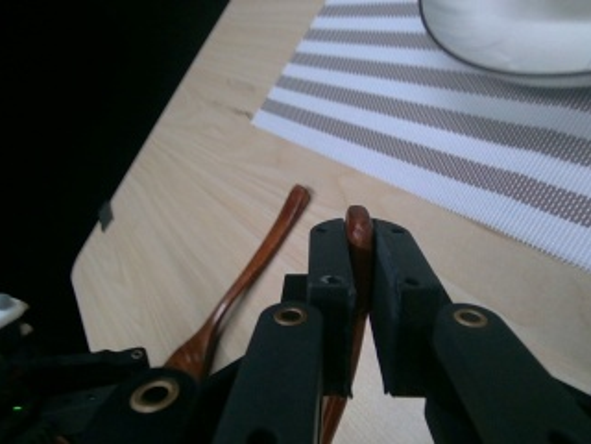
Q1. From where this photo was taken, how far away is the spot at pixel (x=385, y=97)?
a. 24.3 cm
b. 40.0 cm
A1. a. 24.3 cm

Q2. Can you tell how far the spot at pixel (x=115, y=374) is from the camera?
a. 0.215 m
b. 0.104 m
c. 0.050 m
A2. a. 0.215 m

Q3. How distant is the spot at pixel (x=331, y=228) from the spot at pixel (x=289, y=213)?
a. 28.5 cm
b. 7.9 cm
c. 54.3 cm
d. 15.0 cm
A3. d. 15.0 cm

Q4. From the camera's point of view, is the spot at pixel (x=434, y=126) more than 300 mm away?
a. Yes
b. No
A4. b. No

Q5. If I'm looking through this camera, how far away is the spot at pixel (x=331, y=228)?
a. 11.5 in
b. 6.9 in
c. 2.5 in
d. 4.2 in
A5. d. 4.2 in

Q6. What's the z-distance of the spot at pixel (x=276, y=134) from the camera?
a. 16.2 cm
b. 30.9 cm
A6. b. 30.9 cm

